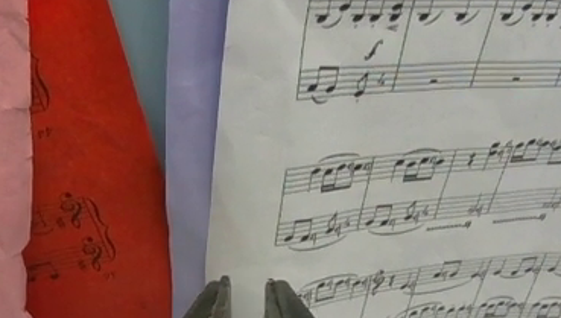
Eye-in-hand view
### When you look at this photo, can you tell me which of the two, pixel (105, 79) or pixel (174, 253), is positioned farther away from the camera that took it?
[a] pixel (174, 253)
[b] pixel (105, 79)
[a] pixel (174, 253)

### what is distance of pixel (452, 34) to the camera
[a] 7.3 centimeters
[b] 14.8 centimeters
[b] 14.8 centimeters

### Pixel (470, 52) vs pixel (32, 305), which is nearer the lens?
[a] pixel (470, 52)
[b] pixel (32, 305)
[a] pixel (470, 52)

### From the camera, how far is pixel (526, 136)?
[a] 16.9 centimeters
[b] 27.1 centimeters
[a] 16.9 centimeters

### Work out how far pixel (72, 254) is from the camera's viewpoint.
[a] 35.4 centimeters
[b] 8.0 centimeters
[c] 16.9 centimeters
[c] 16.9 centimeters

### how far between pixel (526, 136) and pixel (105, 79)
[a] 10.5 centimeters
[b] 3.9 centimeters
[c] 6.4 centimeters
[a] 10.5 centimeters

